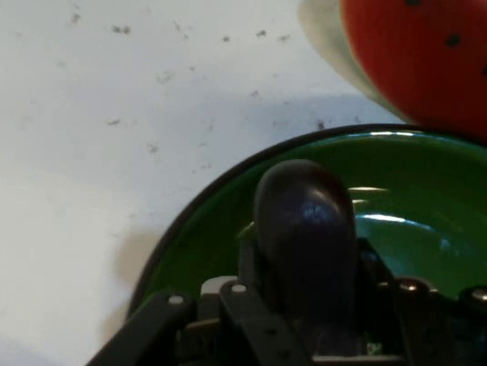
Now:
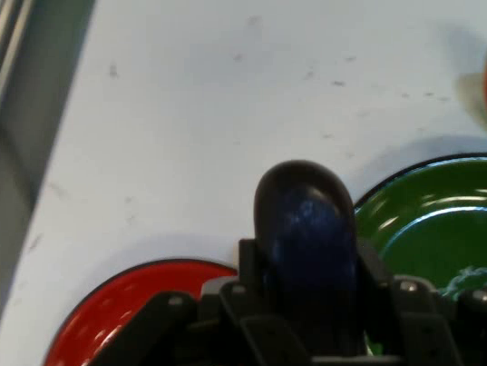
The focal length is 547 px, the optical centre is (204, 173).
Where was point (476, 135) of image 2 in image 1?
[339, 93]
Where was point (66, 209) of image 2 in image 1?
out of view
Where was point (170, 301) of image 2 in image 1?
on the gripper
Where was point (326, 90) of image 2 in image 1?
[106, 45]
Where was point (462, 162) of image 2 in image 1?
[323, 143]
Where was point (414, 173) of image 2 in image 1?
[252, 172]
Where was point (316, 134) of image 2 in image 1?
[98, 122]
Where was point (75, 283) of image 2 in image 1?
out of view
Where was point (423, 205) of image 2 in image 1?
hidden
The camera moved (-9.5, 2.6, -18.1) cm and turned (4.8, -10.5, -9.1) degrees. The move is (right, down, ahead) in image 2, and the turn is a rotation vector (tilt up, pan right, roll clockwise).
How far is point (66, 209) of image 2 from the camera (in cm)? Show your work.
Match in image 1: out of view, so can't triangulate
Depth by eye ~ 51.5 cm
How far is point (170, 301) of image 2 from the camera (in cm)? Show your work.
Match in image 1: it moves with the camera, so can't triangulate
Depth by eye ~ 13.5 cm
